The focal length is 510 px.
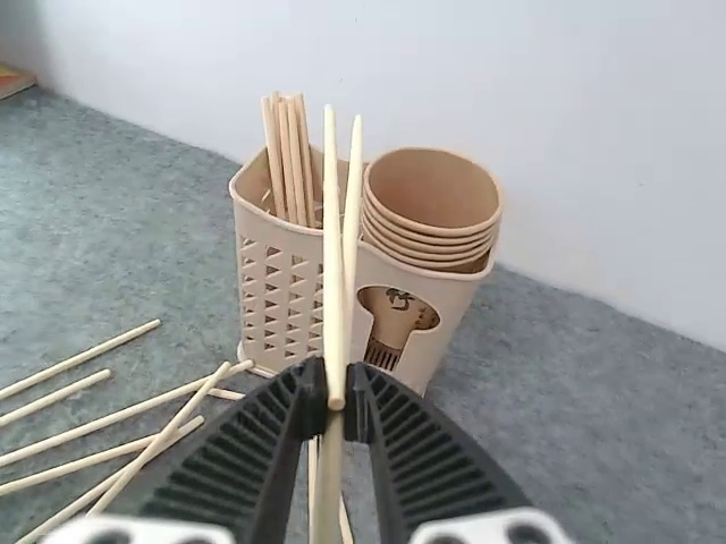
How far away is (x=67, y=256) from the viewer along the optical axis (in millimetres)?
422

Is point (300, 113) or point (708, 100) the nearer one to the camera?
point (300, 113)

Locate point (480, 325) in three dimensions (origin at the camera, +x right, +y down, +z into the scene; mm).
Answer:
(93, 47, 448)

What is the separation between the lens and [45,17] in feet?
1.660

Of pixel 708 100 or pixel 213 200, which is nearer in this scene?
pixel 708 100

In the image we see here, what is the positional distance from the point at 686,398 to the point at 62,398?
48.0 cm

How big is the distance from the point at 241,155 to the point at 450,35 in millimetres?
259

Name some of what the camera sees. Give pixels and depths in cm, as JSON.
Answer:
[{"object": "table", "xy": [103, 227], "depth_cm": 45.0}, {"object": "basket", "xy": [273, 285], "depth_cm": 30.7}]

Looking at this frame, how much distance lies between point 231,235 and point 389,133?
17.3 centimetres

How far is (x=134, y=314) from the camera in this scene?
396 millimetres

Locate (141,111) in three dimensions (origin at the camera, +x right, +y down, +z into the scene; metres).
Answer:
(-0.250, -0.173, 0.551)

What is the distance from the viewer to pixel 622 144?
406 millimetres

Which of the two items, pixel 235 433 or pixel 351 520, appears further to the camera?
pixel 351 520

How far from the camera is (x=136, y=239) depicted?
44.7 centimetres

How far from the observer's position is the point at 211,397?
0.361 meters

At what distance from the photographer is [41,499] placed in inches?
11.78

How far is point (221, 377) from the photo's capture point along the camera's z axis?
37.1 centimetres

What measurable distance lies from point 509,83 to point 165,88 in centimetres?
34.1
